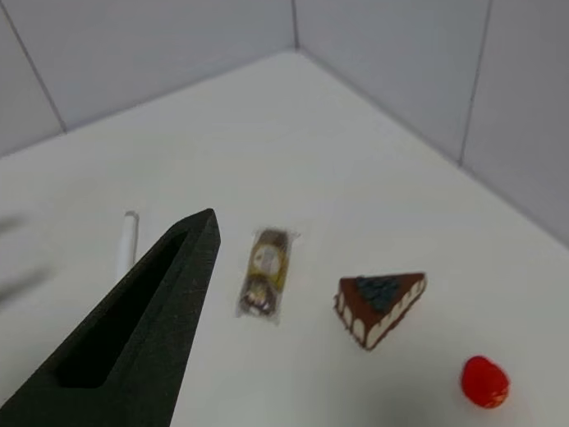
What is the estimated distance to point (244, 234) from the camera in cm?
66.8

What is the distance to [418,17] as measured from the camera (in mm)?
663

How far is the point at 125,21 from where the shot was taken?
2.589ft

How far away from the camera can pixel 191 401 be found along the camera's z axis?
0.52 metres

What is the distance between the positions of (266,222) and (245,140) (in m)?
0.17

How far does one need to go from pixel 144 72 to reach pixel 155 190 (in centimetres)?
21.7

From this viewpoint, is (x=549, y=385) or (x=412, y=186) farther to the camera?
(x=412, y=186)

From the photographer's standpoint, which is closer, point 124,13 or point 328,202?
point 328,202

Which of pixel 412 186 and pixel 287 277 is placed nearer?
pixel 287 277

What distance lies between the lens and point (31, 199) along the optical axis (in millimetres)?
738

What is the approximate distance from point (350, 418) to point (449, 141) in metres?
0.41

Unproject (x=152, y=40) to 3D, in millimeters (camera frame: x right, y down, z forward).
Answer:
(-186, -248, 828)

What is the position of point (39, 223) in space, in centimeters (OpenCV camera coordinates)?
(-29.4, 1.4, 70.8)

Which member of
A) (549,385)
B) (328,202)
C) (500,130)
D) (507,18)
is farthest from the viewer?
(328,202)

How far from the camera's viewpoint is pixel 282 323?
0.57m

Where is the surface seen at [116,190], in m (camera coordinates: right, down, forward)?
(-0.214, -0.028, 0.739)

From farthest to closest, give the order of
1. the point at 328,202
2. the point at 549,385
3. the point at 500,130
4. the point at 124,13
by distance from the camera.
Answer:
the point at 124,13
the point at 328,202
the point at 500,130
the point at 549,385

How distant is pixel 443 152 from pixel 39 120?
1.848 ft

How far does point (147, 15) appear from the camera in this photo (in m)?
0.80

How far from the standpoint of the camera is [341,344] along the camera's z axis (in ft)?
1.79

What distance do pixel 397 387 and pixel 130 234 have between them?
1.190 feet

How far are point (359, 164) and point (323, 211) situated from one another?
10.1 cm

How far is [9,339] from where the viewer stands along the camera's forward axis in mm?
592
